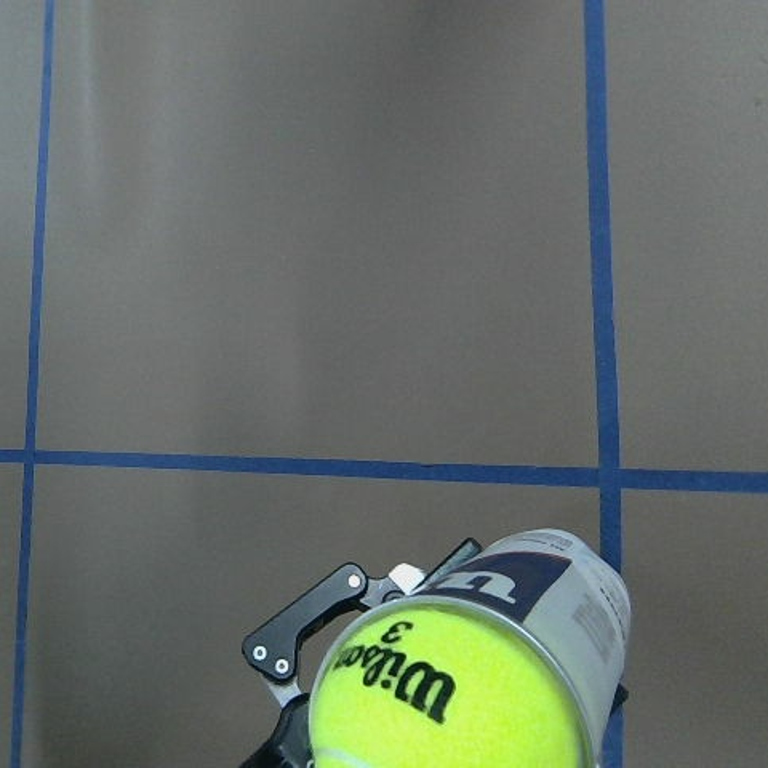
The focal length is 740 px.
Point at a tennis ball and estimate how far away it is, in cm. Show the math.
Pixel: (428, 687)
Edge pixels: (316, 684), (564, 684)
Apparent size = 564 - 316 = 248 px
Real size ≈ 6.1 cm
Depth = focal length × real size / apparent size = 740 × 6.1 / 248 = 18.2 cm
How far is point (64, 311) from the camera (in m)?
0.55
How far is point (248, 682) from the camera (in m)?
0.46
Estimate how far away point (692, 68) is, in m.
0.38
